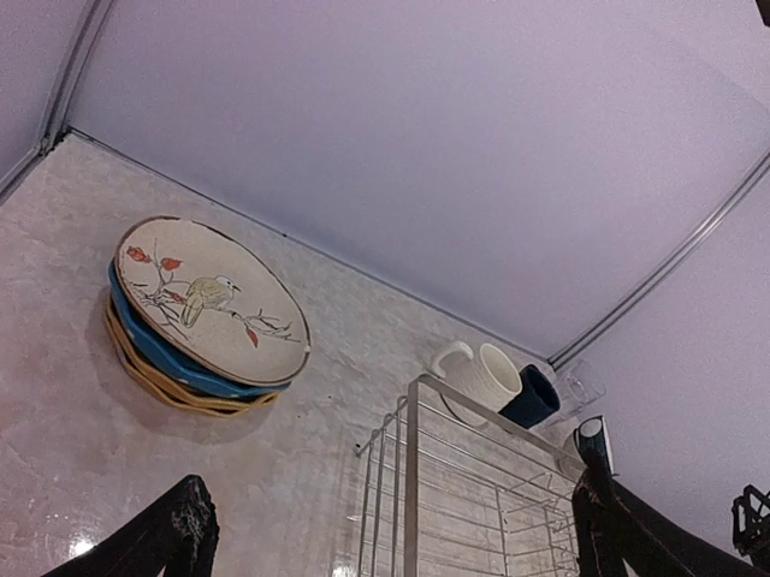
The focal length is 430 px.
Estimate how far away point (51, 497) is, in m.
0.200
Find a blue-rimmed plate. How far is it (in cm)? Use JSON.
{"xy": [170, 360], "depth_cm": 26.2}
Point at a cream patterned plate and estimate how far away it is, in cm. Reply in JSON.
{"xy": [209, 297], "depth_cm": 35.4}
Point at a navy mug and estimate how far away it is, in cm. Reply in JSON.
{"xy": [535, 403], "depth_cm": 61.0}
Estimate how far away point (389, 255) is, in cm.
73.2
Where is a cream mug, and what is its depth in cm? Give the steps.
Position in the image: (485, 378)
Edges: (444, 347), (515, 395)
Span in pixels = √((515 − 444)² + (395 − 347)²) = 86 px
Real span ≈ 12.1 cm
Distance = focal length × real span / span in pixels = 430 × 12.1 / 86 = 60.5 cm
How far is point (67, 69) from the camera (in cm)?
37.4
